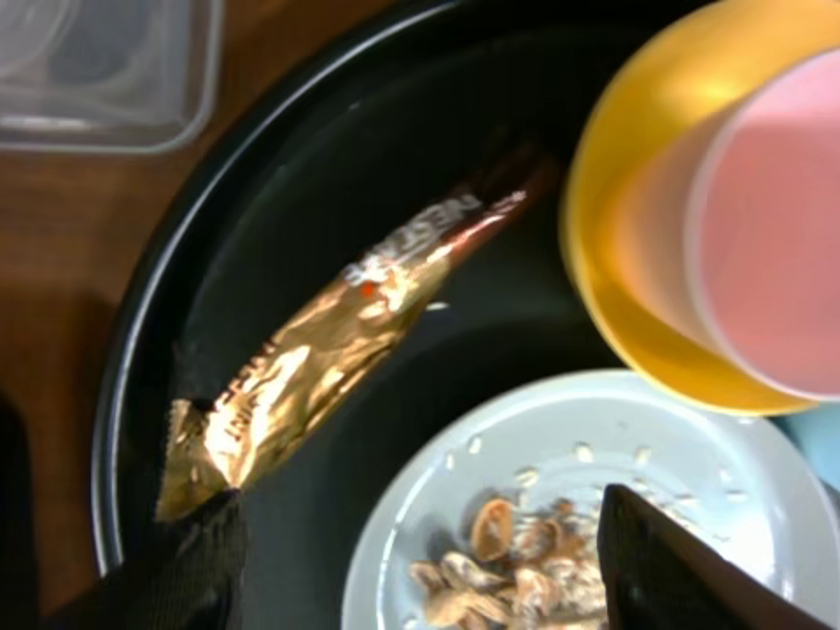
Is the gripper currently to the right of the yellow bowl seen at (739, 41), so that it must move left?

Nope.

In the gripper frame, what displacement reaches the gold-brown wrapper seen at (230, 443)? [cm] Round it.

Left: 6 cm, down: 4 cm and forward: 7 cm.

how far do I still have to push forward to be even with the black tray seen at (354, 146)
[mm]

132 mm.

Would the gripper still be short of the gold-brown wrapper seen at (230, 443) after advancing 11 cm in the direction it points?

Nope.

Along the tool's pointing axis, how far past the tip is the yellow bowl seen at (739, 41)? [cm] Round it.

10 cm.

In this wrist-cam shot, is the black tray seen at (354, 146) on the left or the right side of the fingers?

Left.

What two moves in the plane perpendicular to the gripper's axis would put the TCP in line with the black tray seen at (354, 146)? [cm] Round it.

Left: 3 cm and up: 4 cm.

